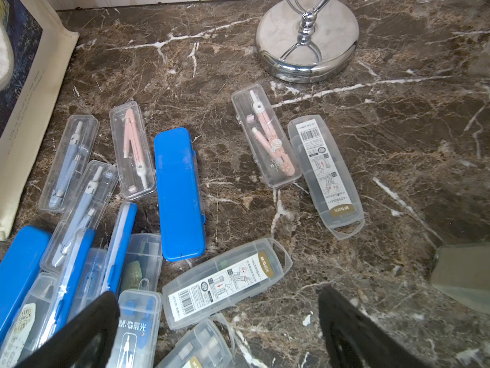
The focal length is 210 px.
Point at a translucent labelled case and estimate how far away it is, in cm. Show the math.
Position in the image: (73, 150)
Edge pixels: (53, 211), (86, 114)
Apparent size = √((86 − 53)² + (211 − 114)²) = 102 px
True size ≈ 13.9 cm
Distance = focal length × true size ÷ apparent size = 210 × 13.9 ÷ 102 = 28.6 cm
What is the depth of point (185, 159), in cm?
26.3
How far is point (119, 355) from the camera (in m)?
0.19
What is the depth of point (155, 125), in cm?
30.7
